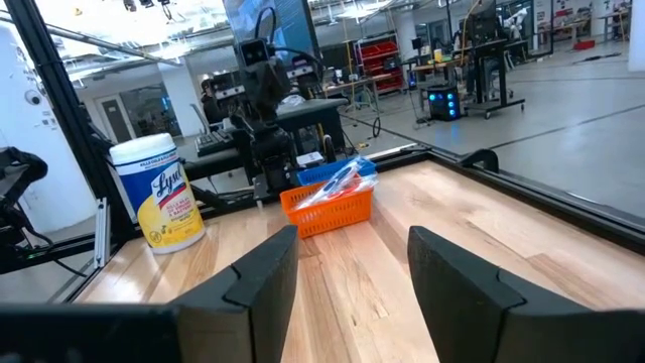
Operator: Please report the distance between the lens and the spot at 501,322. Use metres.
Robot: 0.059
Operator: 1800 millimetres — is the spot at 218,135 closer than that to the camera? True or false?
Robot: True
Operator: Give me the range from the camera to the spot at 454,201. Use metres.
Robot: 0.552
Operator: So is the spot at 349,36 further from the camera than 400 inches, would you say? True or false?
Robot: False
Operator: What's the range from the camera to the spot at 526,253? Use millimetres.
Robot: 383
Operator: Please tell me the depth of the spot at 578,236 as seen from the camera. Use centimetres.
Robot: 39.2
